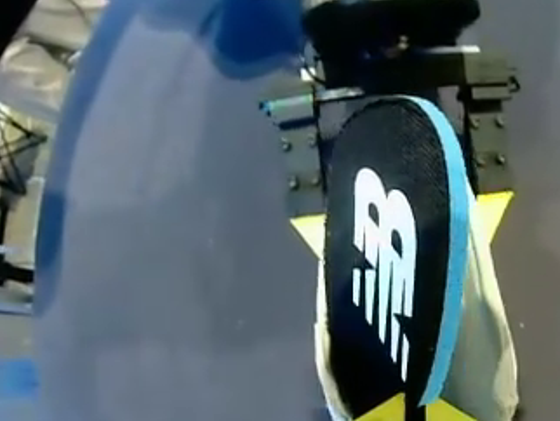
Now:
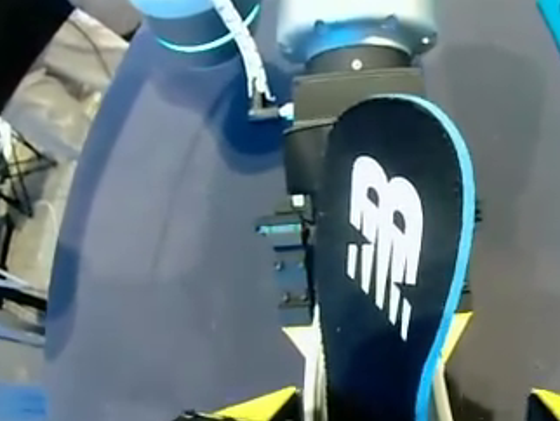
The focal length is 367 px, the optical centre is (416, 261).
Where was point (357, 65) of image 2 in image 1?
out of view
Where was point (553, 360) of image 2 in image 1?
out of view
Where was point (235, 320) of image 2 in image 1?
[236, 233]
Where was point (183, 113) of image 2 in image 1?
[173, 37]
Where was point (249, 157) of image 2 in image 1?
[246, 65]
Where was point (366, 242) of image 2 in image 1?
moved
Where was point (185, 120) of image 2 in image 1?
[175, 43]
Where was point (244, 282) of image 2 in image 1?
[245, 190]
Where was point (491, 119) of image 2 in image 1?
[507, 15]
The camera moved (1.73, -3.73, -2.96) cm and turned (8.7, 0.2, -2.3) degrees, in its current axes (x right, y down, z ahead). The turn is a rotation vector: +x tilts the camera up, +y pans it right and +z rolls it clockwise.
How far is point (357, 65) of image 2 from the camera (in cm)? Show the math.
In image 1: out of view, so can't triangulate
Depth ≈ 16.8 cm
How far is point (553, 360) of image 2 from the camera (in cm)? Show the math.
In image 1: out of view, so can't triangulate
Depth ≈ 26.5 cm
